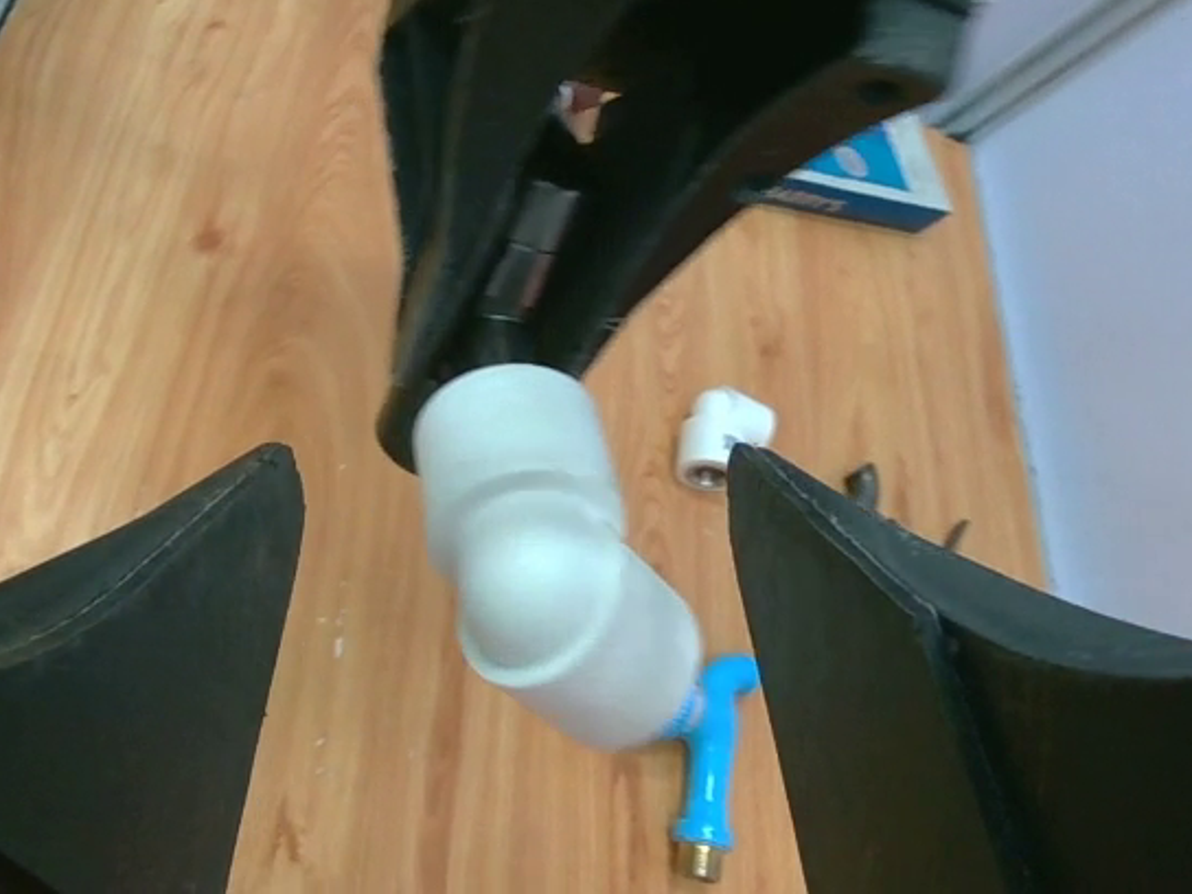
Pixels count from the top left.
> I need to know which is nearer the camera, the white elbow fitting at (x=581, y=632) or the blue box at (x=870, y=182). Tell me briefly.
The white elbow fitting is the nearer one.
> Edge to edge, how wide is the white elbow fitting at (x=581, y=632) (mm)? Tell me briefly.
Probably around 30 millimeters.
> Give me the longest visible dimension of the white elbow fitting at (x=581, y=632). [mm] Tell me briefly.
That's around 73 millimeters.
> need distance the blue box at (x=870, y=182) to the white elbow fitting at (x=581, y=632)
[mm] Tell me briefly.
Just about 610 millimeters.
